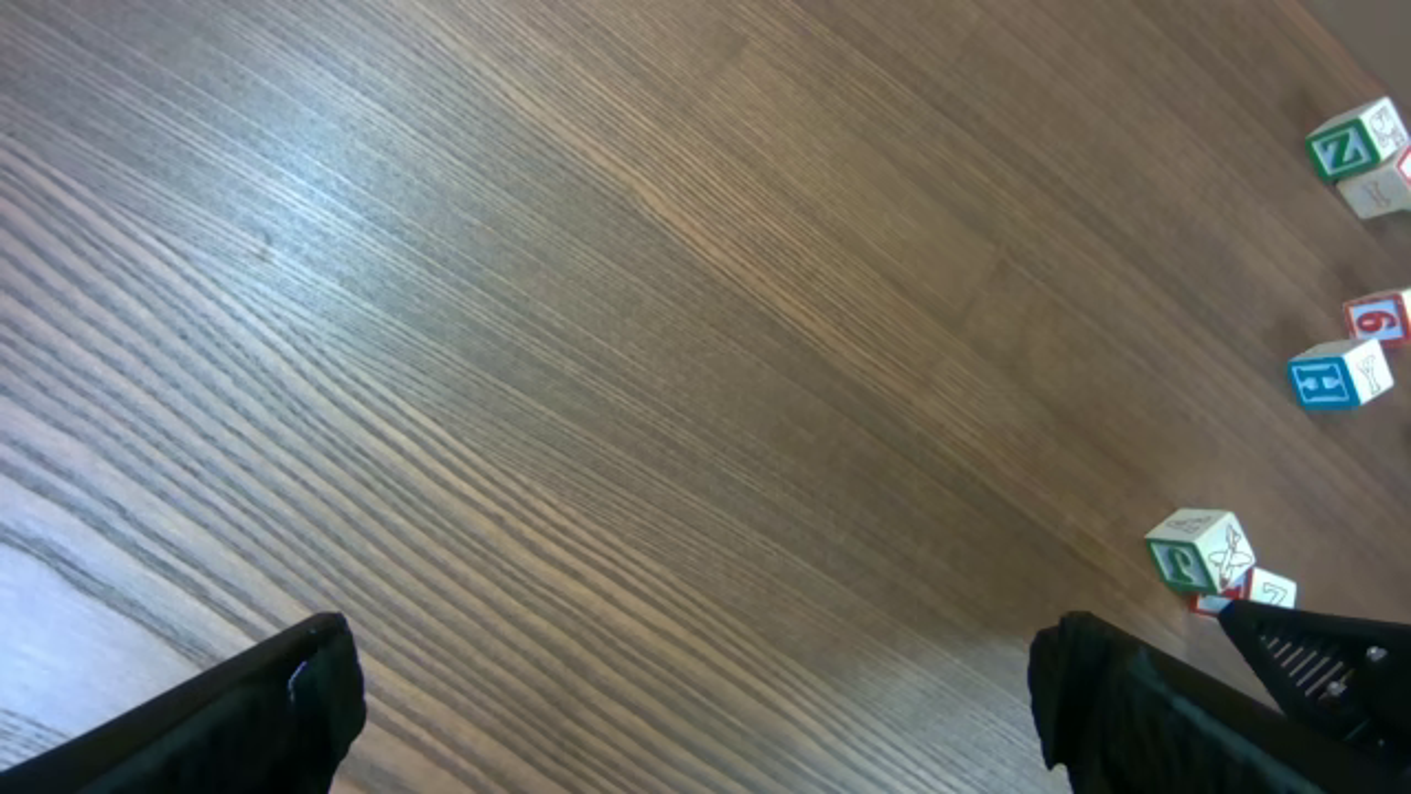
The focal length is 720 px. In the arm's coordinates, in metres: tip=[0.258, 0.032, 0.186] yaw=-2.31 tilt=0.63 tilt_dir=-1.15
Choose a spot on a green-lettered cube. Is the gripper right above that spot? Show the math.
Green-lettered cube: pixel (1198, 550)
Spot straight below the gripper: (564, 535)
Gap right in the picture ≈ 0.301 m
Gap up in the picture ≈ -0.010 m
Picture right, in the arm's axes = (cos(yaw), sin(yaw)) = (cos(-2.31), sin(-2.31)) = (-0.674, -0.739)
Picture up, in the arm's axes = (-sin(yaw), cos(yaw)) = (0.739, -0.674)
Move = gap right × picture right + gap up × picture up = 0.301 × (-0.674, -0.739) + (-0.010) × (0.739, -0.674) = (-0.210, -0.216) m
New position = tip + move = (0.258, 0.032) + (-0.210, -0.216) = (0.048, -0.184) m
Length of the move = √((-0.210)² + (-0.216)²) = 0.301 m
Lined up (within 0.02 m)? 0.301 ≥ 0.02, so no
